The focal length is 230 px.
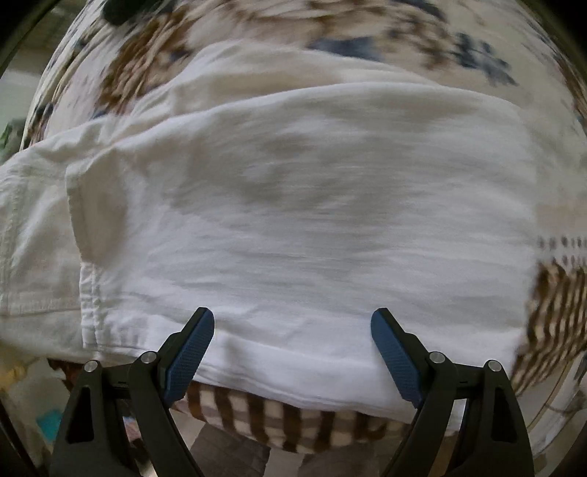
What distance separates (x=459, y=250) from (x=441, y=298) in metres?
0.028

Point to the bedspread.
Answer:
[477, 62]

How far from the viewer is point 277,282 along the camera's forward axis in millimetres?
122

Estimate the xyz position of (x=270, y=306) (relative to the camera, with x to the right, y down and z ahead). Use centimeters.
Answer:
(-1.2, 3.3, 12.3)

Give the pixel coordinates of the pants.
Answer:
(294, 206)

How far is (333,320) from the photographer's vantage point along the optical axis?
11.5cm

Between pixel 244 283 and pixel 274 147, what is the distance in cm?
7.8

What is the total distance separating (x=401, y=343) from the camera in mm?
76

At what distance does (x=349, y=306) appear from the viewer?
0.373ft

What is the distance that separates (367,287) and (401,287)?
0.018m

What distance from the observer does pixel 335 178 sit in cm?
11.0

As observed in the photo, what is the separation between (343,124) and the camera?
0.348 ft

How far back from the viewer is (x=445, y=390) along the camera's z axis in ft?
0.148

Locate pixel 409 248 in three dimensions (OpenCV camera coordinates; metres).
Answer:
(0.060, 0.000, 0.104)

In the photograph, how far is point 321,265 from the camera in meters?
0.116

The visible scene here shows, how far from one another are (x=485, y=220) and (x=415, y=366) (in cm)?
9.3
